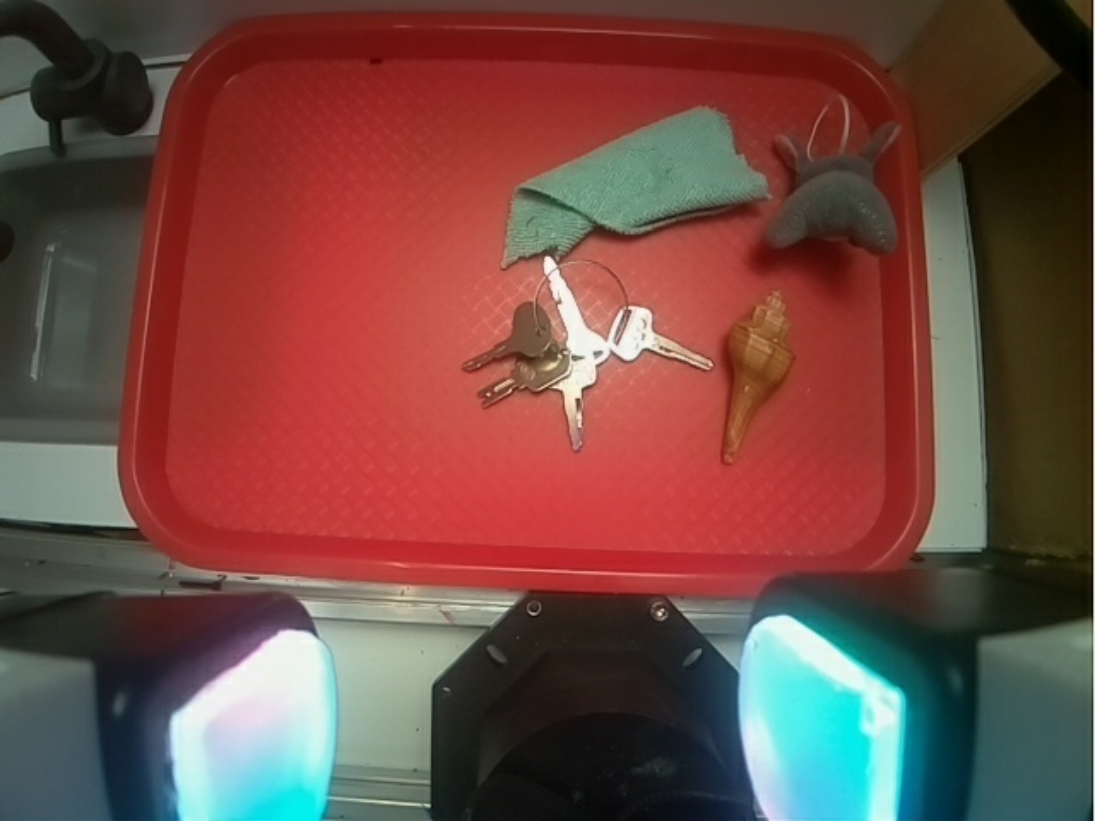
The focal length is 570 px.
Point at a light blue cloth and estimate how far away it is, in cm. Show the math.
Location: (642, 182)
Edge pixels: (509, 217), (735, 152)
Span in the image = √((735 - 509)² + (217 - 152)²) = 235 px
True span ≈ 12.5 cm
Distance = focal length × true span / span in the image = 570 × 12.5 / 235 = 30.3 cm
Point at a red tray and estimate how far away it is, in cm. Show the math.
Location: (308, 310)
Edge pixels: (138, 286), (926, 319)
Span in the image = √((926 - 138)² + (319 - 286)²) = 789 px
True span ≈ 41.0 cm
Distance = focal length × true span / span in the image = 570 × 41.0 / 789 = 29.6 cm
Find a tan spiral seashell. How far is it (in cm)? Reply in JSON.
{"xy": [751, 372], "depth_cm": 27.6}
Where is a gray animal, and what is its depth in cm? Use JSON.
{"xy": [832, 202], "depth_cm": 25.8}
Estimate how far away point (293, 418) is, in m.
0.289
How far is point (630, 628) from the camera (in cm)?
25.6
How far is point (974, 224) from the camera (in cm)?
30.7
